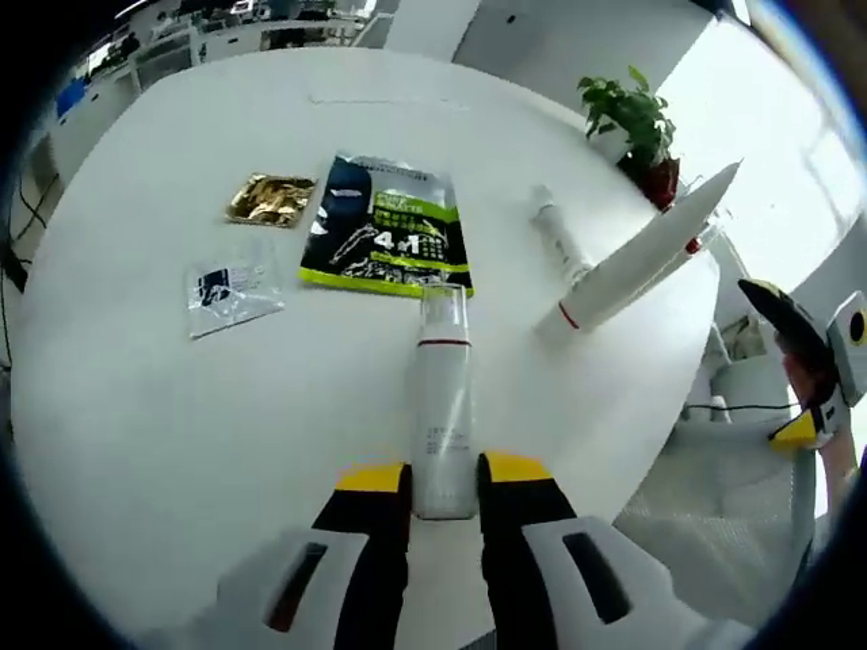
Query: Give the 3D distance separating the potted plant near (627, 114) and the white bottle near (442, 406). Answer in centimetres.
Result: 94.4 cm.
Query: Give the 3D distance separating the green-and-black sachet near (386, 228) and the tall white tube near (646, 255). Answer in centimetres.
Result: 17.6 cm.
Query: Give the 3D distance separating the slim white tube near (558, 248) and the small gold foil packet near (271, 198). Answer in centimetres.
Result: 26.5 cm.
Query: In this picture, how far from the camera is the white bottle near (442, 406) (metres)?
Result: 0.116 m.
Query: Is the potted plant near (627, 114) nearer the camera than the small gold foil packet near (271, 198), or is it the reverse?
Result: The small gold foil packet.
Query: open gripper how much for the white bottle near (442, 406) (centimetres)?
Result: 2.5 cm.
